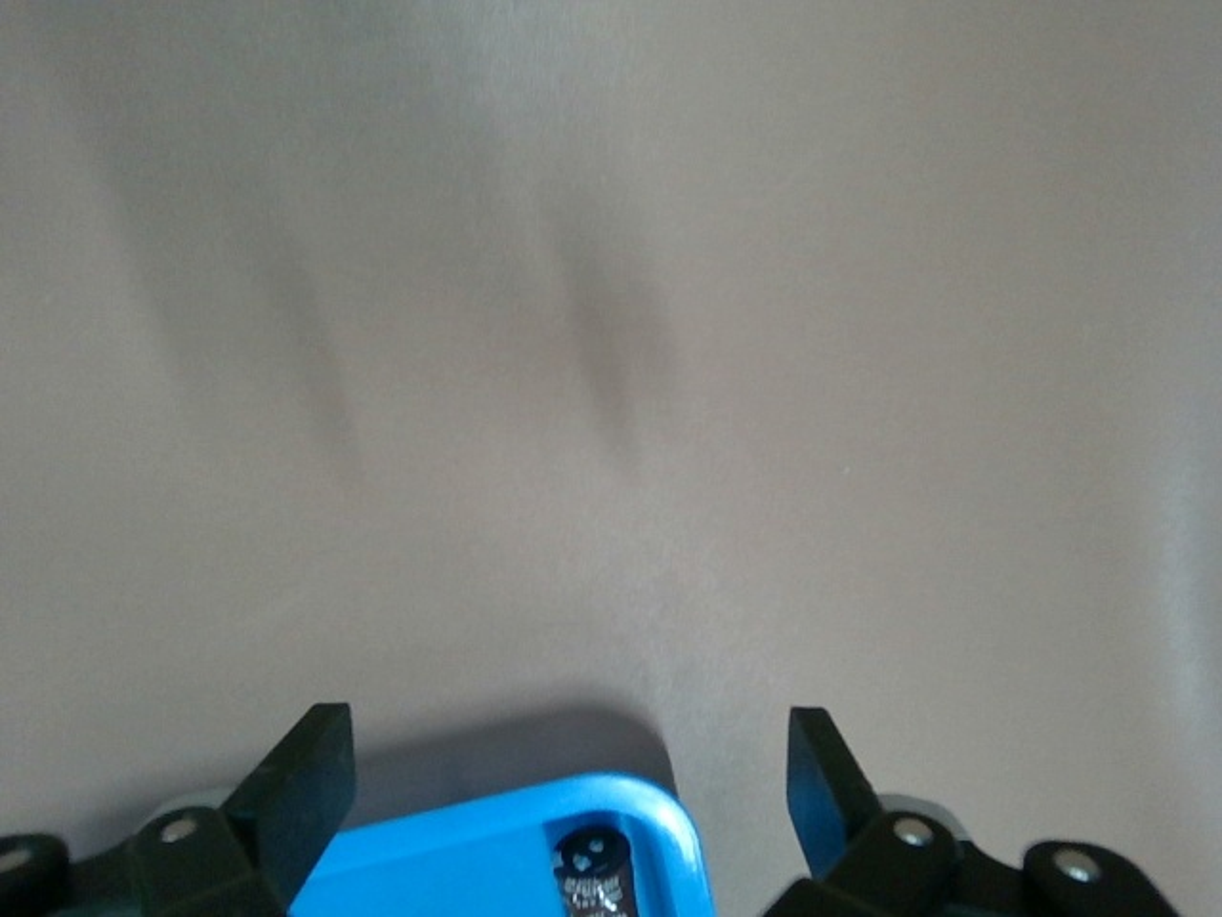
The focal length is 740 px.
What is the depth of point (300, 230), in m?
0.238
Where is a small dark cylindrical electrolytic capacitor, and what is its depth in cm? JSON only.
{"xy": [596, 854], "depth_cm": 26.6}
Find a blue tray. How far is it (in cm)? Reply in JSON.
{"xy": [472, 858], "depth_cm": 28.2}
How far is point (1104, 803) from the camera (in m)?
0.312
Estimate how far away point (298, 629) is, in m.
0.261
